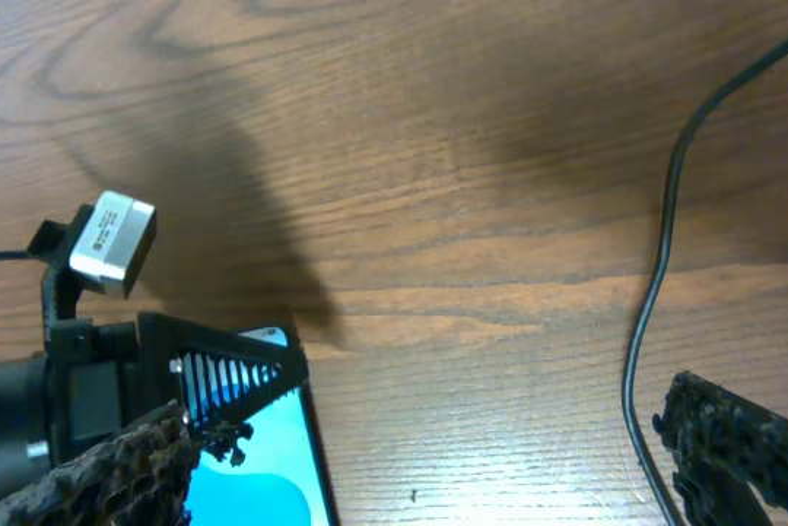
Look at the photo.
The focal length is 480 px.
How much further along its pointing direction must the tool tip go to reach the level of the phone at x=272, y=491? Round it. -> Around 11 cm.
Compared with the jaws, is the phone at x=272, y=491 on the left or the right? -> Left.
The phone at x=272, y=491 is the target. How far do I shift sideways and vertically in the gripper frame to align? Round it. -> Left: 8 cm / down: 16 cm.
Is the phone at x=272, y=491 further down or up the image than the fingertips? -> Down.
